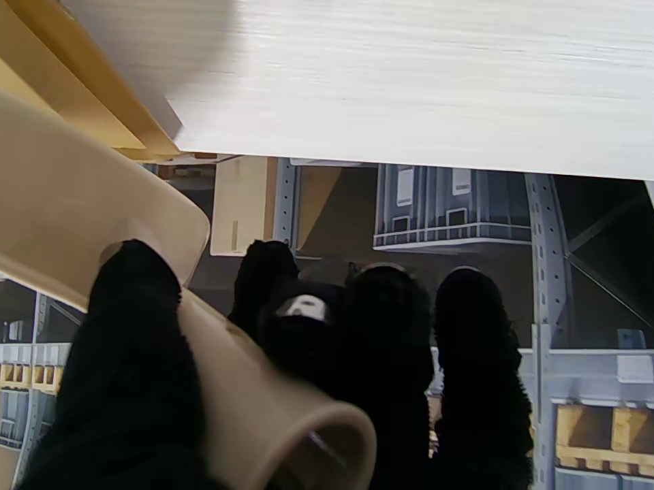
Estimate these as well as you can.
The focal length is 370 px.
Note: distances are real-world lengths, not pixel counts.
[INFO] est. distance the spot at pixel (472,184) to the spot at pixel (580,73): 10 in
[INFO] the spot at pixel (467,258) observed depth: 18 in
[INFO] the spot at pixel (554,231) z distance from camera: 18 in
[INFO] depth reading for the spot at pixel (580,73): 9 in
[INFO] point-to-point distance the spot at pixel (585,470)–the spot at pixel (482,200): 13 in
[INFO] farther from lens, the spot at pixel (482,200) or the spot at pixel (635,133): The spot at pixel (482,200)
